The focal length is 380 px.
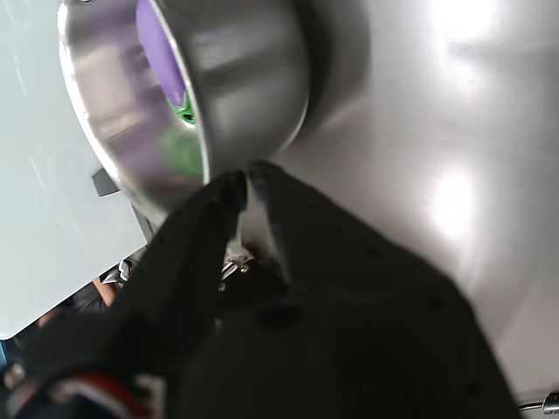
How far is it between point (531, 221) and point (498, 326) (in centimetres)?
9.1

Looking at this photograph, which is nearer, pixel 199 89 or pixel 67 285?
pixel 199 89

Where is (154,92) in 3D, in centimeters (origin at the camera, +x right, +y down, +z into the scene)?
(-10.9, -11.1, 32.5)

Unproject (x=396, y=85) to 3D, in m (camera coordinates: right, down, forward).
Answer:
(0.071, -0.071, 0.193)

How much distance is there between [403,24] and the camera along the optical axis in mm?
165

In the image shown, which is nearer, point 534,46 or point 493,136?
point 534,46

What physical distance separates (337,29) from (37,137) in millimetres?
452

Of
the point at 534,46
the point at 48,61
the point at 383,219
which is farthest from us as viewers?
the point at 48,61

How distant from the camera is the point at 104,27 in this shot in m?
0.266

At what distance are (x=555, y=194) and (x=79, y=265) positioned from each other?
62.6 cm

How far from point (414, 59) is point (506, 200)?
0.093 m

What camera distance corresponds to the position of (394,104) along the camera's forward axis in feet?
0.657

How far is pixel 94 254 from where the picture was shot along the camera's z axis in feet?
1.871

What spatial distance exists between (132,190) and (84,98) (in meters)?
0.101

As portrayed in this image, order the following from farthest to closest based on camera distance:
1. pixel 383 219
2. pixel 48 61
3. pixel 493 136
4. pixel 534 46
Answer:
pixel 48 61 → pixel 383 219 → pixel 493 136 → pixel 534 46

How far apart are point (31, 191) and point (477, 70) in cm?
55.4

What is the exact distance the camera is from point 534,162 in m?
0.152

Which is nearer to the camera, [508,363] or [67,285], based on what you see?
[508,363]

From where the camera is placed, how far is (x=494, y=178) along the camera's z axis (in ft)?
0.576

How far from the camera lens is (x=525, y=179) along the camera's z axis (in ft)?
0.527

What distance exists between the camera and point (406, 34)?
16.8 cm

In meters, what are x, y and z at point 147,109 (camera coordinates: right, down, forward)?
(-0.114, -0.095, 0.325)

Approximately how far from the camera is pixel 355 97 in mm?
218
